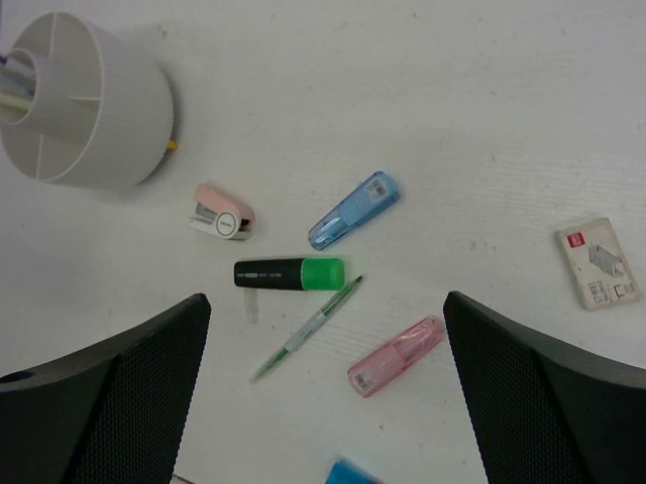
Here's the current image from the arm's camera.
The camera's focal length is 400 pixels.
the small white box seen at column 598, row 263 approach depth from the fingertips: 68 mm.
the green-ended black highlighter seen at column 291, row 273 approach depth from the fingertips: 114 mm.
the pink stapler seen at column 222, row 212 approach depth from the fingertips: 166 mm.
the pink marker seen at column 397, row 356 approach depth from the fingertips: 48 mm.
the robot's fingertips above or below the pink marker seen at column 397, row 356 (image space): Above.
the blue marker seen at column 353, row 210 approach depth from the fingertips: 142 mm.
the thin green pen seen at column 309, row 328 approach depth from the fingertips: 81 mm.
